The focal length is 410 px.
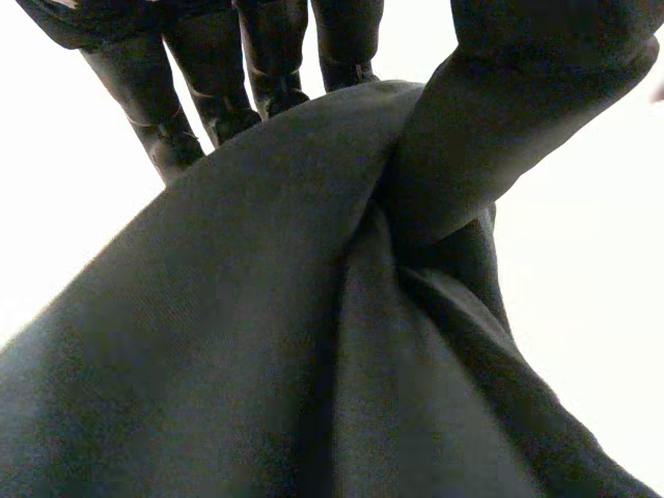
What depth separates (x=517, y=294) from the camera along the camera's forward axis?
80.9 cm

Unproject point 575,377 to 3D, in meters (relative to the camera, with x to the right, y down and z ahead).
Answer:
(0.479, 0.247, 0.799)

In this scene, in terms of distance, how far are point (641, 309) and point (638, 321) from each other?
0.034 metres

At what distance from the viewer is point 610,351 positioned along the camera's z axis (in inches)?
33.83

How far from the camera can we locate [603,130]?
111.7cm

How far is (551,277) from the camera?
0.861 meters

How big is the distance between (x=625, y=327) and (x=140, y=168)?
1.027m

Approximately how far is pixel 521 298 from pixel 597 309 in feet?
0.717

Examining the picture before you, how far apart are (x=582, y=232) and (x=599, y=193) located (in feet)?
0.502

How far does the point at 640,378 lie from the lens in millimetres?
687

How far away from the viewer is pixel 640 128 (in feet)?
3.917

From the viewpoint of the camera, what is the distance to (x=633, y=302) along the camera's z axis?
93.8 centimetres

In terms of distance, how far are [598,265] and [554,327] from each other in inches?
9.11

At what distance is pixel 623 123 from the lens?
3.810 feet

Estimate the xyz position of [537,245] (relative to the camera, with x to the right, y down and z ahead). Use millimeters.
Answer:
(442, -16, 875)

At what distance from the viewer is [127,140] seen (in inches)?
24.13

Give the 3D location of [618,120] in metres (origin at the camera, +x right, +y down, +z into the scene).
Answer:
(0.819, -0.378, 1.157)

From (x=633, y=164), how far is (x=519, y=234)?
21.74 inches
